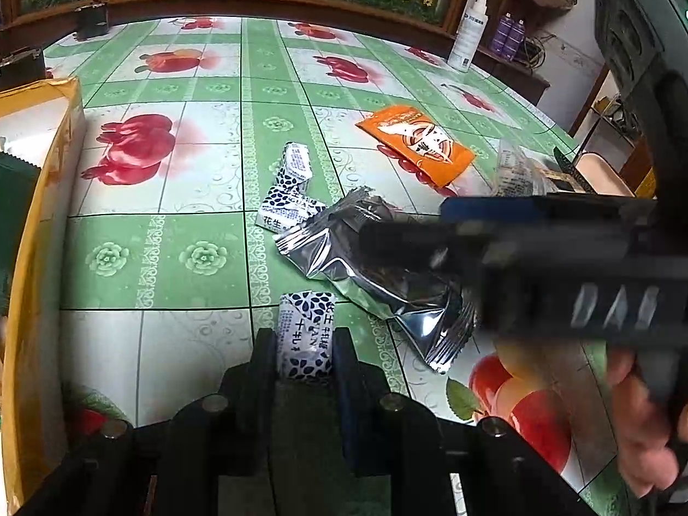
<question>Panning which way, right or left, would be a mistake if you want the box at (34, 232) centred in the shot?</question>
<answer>right</answer>
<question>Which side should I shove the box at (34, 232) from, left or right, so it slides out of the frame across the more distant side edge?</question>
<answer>left</answer>
